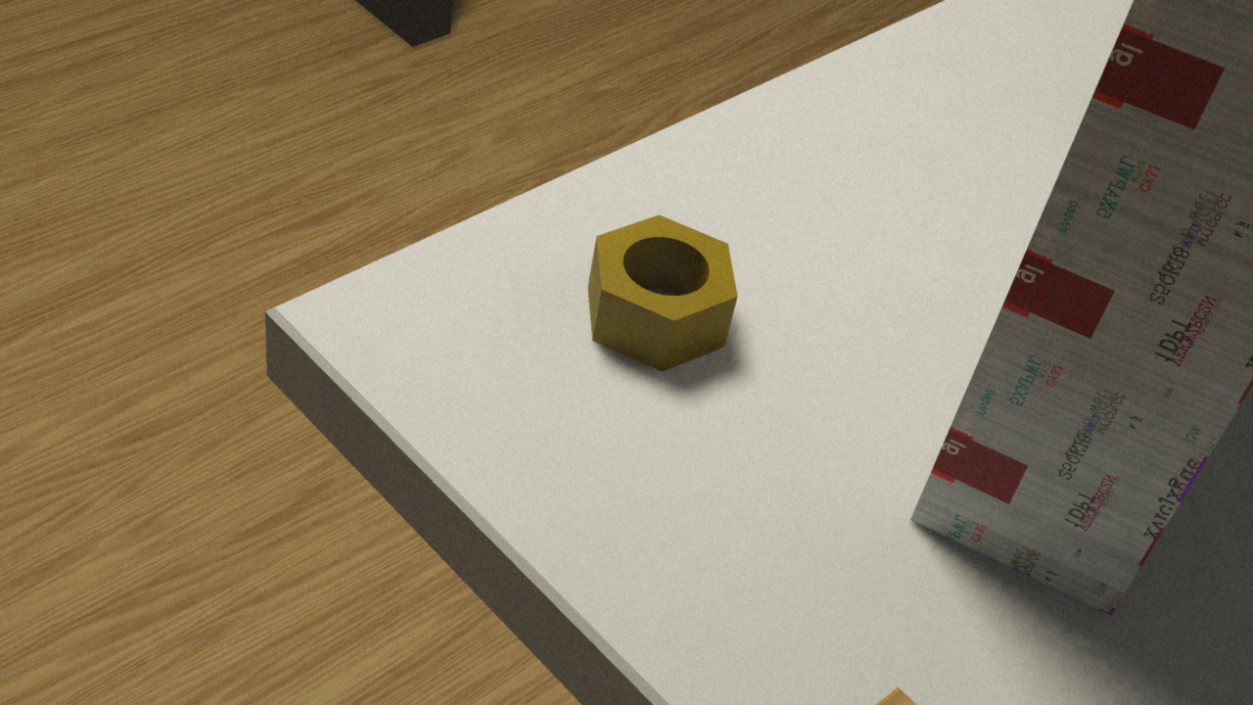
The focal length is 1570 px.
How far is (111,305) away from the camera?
135.9 cm

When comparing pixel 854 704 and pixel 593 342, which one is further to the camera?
pixel 593 342

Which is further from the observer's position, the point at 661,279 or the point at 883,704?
the point at 661,279

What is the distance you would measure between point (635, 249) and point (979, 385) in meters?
0.116

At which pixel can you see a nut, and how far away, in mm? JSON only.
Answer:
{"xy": [672, 270], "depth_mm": 459}

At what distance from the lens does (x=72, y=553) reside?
1.174m

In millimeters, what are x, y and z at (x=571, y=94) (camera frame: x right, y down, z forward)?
(-59, -275, 1674)

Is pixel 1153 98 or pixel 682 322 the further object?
pixel 682 322

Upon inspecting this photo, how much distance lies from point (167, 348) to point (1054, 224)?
43.50 inches

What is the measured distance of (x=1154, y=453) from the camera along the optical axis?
36.4 cm

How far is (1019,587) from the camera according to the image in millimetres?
405

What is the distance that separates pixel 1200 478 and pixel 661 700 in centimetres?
17.8

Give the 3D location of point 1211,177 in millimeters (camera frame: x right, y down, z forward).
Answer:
(118, -35, 317)

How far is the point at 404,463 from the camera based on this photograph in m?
0.412

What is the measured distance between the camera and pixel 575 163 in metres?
1.592

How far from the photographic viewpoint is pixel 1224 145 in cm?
31.2

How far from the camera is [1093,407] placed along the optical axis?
1.197 ft

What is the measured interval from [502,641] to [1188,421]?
0.871 m
